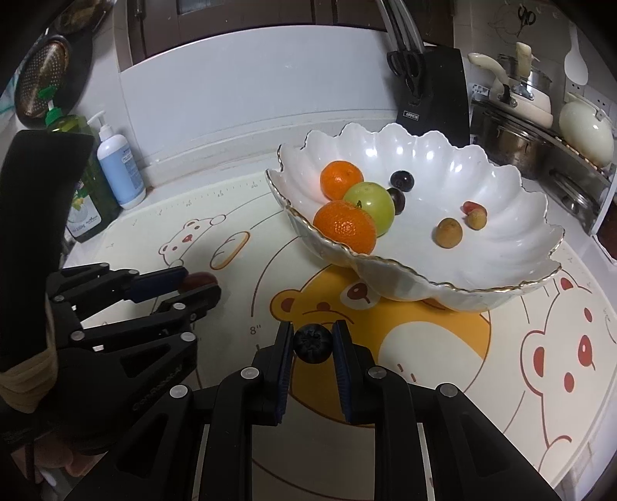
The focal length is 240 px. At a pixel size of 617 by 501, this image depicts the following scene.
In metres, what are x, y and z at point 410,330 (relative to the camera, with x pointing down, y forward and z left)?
(0.047, 0.157, -0.071)

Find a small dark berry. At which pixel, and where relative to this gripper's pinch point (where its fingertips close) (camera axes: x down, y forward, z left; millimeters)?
(312,343), offset (3, -14, 1)

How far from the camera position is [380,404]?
63mm

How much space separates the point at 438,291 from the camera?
0.110 metres

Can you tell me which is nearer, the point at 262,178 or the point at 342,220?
the point at 342,220

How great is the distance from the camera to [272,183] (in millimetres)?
171

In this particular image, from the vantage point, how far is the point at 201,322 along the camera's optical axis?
0.171m

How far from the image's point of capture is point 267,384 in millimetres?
74

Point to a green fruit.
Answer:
[370,206]

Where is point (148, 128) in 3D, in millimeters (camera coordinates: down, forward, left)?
(-246, 300, 295)

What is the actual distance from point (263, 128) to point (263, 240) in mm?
278

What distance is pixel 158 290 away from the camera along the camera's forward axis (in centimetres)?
14.5

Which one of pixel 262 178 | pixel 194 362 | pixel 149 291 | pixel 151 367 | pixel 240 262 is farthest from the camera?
pixel 262 178

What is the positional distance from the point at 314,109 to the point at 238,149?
165 mm

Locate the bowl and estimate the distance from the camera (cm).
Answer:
[443,293], 11.1 cm

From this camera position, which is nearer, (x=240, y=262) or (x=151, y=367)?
(x=151, y=367)

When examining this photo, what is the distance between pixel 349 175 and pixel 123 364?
236mm

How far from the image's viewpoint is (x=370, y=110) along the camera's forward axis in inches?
16.30

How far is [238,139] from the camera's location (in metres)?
0.373

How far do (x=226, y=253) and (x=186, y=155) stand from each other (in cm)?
27.1
